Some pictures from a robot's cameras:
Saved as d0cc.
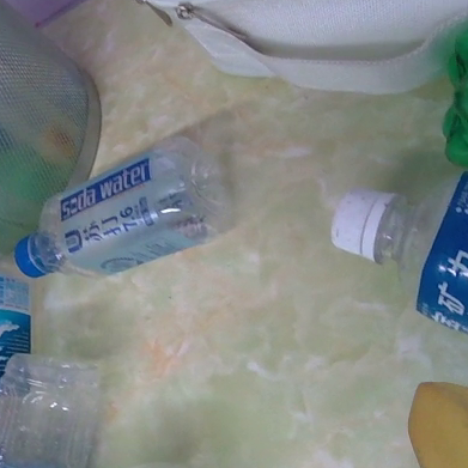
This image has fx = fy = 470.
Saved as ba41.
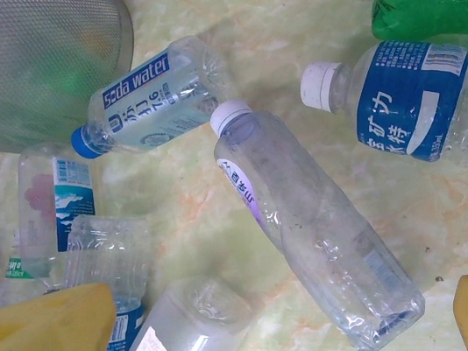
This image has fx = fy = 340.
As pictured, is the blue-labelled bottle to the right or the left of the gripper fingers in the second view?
right
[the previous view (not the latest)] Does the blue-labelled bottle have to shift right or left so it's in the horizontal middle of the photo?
right
